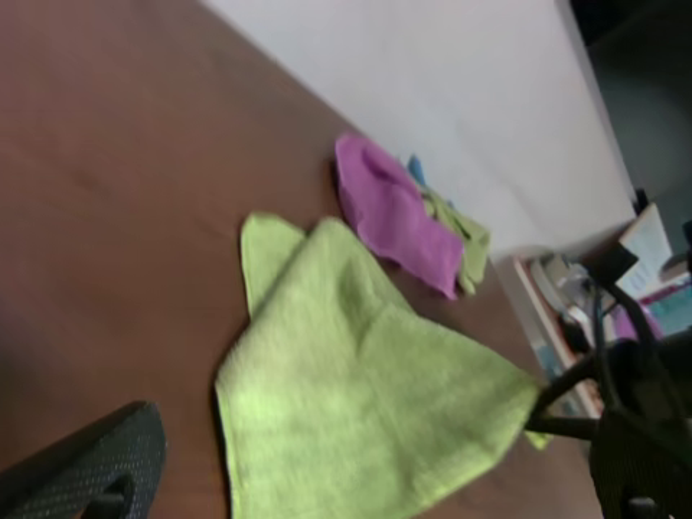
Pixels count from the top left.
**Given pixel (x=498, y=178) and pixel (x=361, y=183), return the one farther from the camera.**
pixel (x=498, y=178)

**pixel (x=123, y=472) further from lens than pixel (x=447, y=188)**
no

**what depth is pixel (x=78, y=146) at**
296 mm

